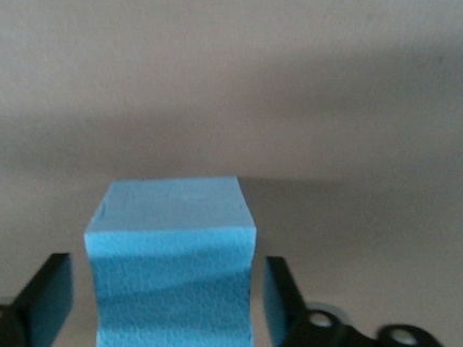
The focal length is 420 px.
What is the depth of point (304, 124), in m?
0.183
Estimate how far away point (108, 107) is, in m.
0.181
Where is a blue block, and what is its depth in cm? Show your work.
Position in the image: (170, 243)
Edges: (94, 282), (249, 278)
Size in pixels = √((249 - 94)² + (282 - 278)²) = 155 px
Physical size ≈ 5.3 cm
Depth = focal length × physical size / size in pixels = 420 × 5.3 / 155 = 14.4 cm
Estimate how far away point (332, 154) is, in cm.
18.5
